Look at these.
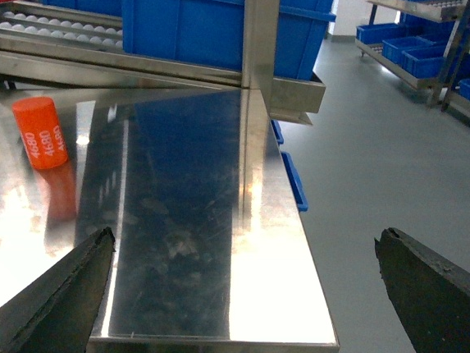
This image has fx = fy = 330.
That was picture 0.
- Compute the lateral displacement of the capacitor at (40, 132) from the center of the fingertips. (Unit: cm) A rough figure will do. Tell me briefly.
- Estimate: 23 centimetres left.
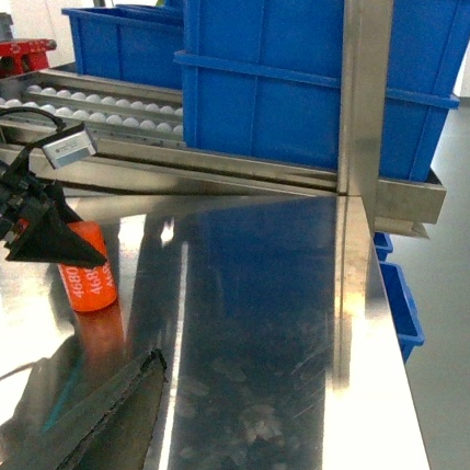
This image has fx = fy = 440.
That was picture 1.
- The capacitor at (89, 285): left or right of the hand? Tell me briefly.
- My answer: left.
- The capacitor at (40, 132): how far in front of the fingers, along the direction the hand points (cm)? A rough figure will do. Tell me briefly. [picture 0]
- 29 centimetres forward.
